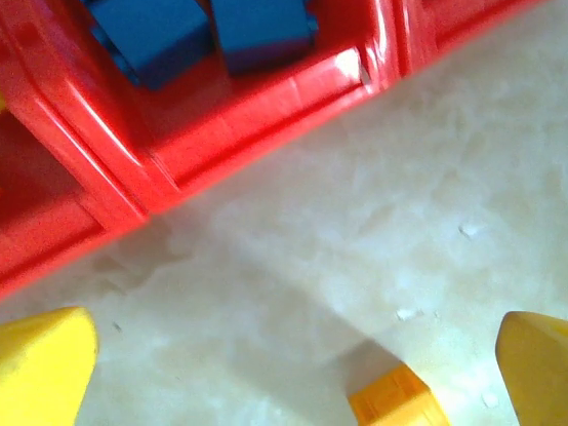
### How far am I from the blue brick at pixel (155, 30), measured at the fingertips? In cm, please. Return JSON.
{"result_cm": 13.6}

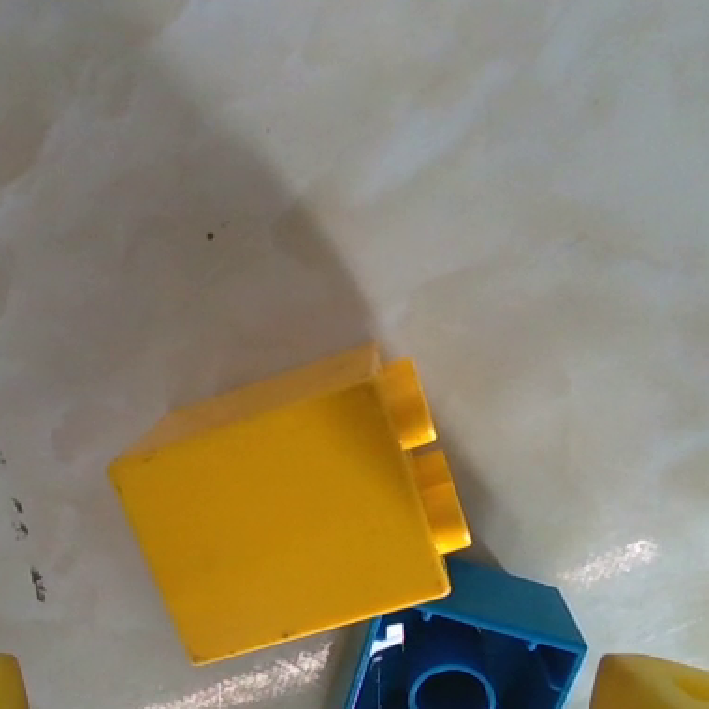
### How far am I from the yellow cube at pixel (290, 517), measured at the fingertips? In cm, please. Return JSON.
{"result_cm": 2.2}

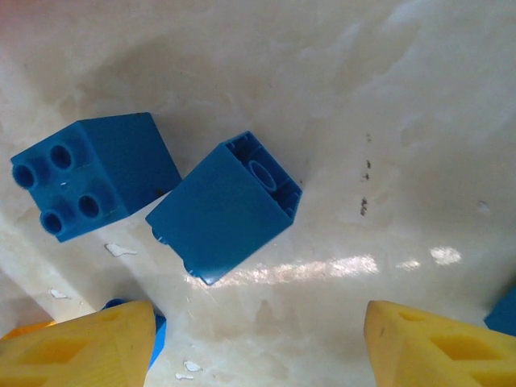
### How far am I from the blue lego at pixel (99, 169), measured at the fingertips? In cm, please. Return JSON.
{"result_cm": 6.4}

